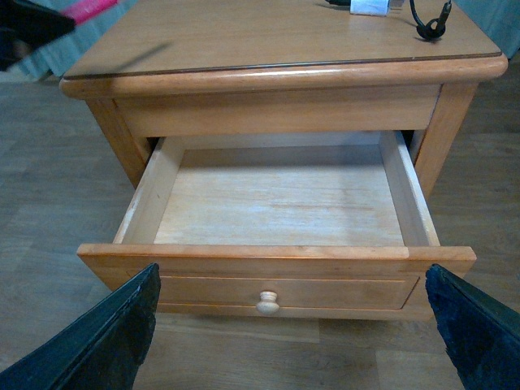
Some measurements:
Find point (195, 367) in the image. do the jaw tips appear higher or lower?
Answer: higher
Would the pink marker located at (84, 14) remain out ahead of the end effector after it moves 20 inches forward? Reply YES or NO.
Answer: NO
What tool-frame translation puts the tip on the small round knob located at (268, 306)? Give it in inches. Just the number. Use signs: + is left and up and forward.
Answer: [0.0, -7.4, 6.0]
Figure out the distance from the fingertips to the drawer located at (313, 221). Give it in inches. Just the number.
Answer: 13.5
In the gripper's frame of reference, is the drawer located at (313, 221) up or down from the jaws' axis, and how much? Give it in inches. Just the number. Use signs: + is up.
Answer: -6.9
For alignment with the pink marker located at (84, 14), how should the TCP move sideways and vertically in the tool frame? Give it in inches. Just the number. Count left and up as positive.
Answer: [6.3, 2.7]
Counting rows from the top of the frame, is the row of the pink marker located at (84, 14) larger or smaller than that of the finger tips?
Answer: smaller
